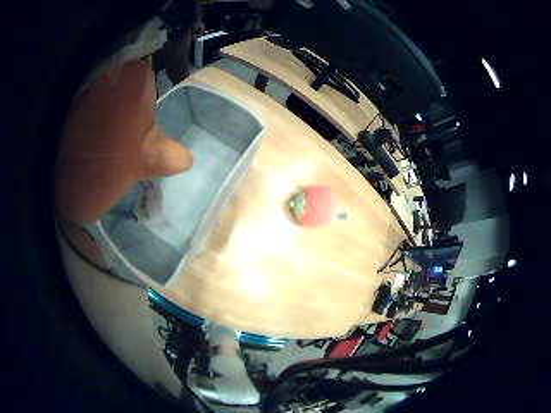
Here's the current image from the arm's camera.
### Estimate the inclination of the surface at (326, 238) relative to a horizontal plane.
0 degrees.

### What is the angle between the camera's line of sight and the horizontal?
72 degrees.

